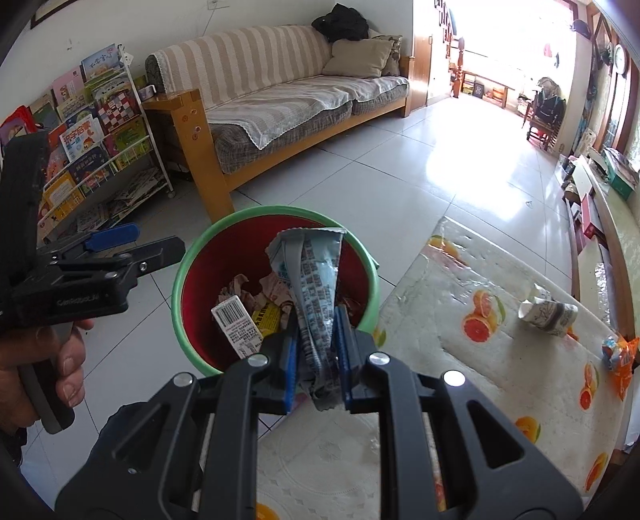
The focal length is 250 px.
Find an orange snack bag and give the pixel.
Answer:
(619, 356)

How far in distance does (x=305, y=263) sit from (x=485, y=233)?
3.689 feet

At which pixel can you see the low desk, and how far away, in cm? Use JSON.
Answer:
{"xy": [460, 340], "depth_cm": 22.9}

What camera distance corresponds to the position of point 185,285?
0.271m

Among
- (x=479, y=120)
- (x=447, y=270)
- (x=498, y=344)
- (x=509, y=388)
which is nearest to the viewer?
(x=509, y=388)

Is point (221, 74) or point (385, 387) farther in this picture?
point (221, 74)

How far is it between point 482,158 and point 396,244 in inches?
48.47

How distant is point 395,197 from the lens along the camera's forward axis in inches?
43.53

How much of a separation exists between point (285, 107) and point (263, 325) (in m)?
0.968

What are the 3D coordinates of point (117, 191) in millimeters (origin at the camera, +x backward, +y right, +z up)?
(-1140, -1282, 383)

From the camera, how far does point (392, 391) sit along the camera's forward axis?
6.0 centimetres

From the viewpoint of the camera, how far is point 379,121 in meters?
1.775

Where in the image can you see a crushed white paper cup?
[547,313]

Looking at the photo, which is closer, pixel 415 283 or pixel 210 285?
pixel 415 283

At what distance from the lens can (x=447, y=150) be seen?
1.461 m

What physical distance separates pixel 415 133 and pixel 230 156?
144.7 cm

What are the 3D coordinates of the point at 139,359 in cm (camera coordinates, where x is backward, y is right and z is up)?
(-62.0, -62.0, -37.6)

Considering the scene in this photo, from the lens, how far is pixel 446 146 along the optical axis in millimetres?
1505

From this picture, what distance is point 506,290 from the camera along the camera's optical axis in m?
0.262

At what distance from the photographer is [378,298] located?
0.241 m
